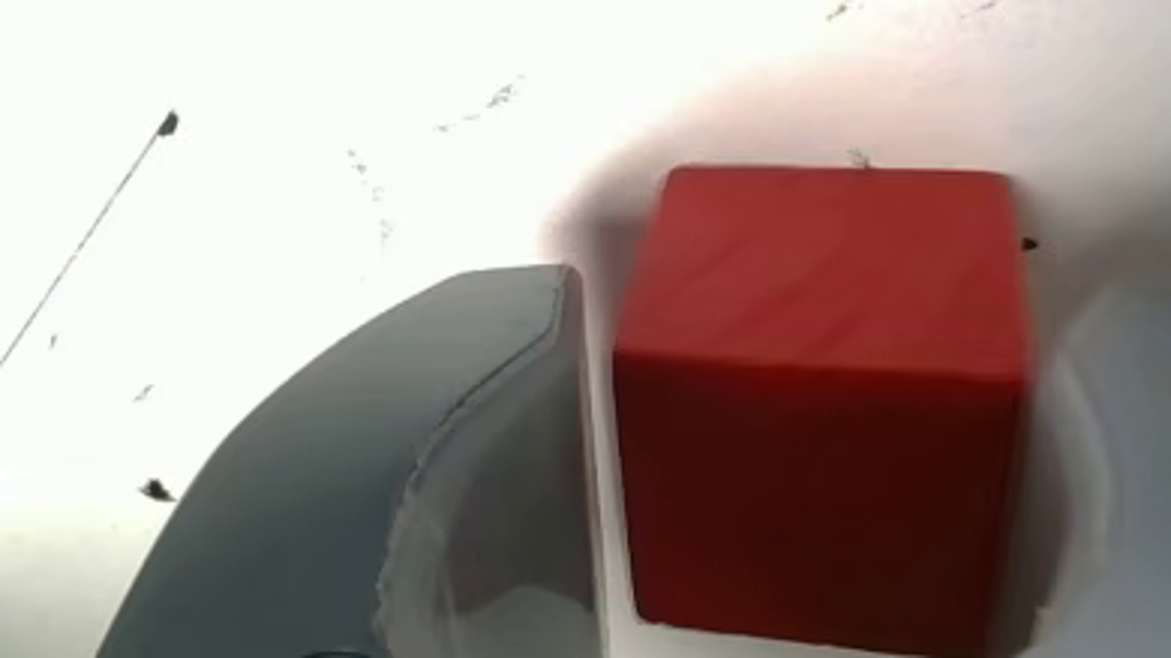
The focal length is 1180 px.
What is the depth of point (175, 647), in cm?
7.8
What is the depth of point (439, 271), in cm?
16.4
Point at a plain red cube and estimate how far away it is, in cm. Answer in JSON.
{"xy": [821, 362], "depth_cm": 10.9}
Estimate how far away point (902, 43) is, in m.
0.130
